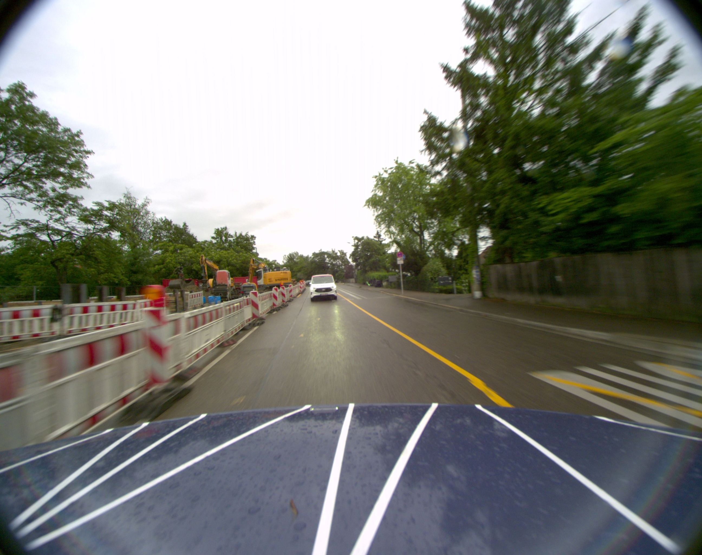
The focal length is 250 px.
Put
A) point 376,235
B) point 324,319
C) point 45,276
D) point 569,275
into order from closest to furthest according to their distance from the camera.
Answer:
point 569,275 → point 324,319 → point 45,276 → point 376,235

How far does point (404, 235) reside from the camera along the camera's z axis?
1149 inches

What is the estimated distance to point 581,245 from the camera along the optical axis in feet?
22.6

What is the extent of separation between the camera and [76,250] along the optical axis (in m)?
21.9

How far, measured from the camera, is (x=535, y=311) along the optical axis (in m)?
8.68

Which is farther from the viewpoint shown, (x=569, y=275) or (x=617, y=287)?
(x=569, y=275)

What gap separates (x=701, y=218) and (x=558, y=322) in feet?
11.5

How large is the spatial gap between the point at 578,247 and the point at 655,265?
147cm

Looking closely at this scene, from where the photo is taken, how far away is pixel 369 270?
4028cm

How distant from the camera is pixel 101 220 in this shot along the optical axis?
74.4ft

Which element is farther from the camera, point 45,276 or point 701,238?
point 45,276

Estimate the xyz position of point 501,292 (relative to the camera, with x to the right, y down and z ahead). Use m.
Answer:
(6.57, 0.53, 10.88)

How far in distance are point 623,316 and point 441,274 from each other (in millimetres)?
11962

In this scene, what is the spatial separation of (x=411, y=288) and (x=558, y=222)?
15.7m

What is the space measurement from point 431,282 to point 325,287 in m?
7.92

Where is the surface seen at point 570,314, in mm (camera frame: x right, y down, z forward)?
(6810, 1069, 7696)

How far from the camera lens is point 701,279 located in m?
5.23

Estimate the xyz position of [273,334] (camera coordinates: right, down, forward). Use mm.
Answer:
(-2562, 1746, 7983)

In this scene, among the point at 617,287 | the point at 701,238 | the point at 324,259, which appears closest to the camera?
the point at 701,238

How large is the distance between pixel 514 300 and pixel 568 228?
4173mm

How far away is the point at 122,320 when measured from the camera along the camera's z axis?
938 cm

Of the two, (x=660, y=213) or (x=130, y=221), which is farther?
(x=130, y=221)

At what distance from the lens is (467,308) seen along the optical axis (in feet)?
34.2
